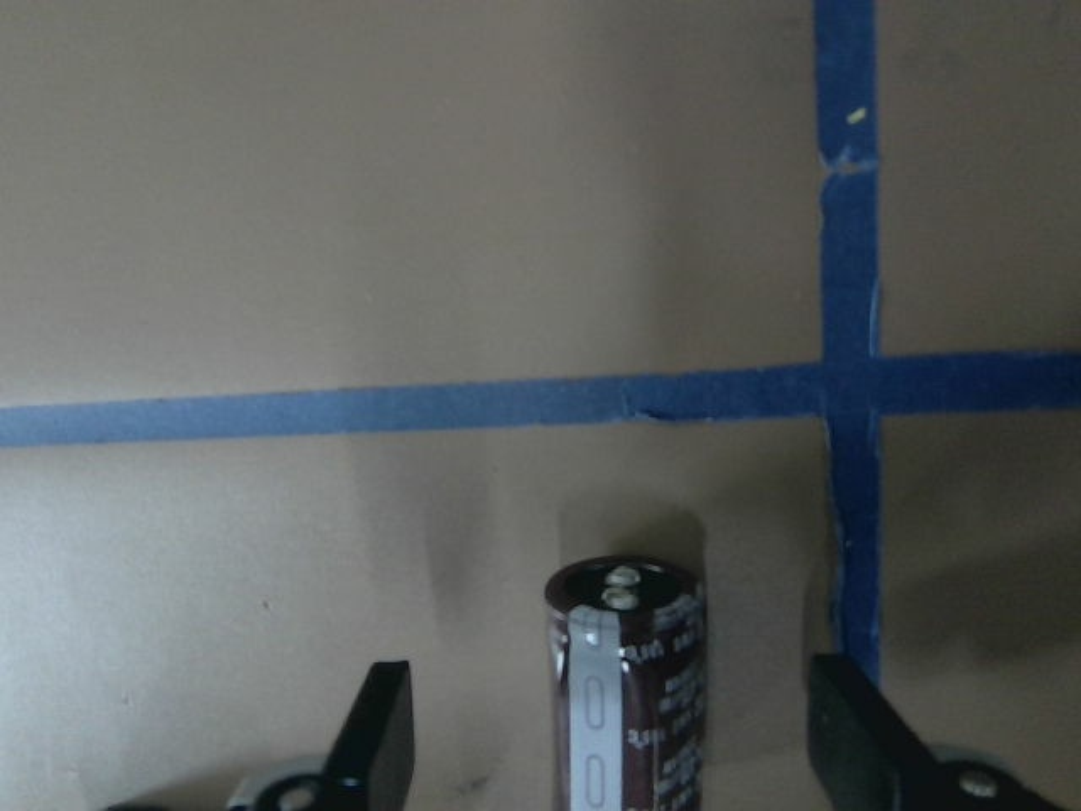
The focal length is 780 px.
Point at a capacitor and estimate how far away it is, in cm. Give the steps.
Location: (625, 615)
Edges: (554, 683), (705, 683)
Apparent size = 705 - 554 = 151 px
Real size ≈ 2.8 cm
Depth = focal length * real size / apparent size = 780 * 2.8 / 151 = 14.5 cm
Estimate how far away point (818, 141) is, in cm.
13.8
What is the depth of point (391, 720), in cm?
12.8
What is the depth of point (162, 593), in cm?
19.1
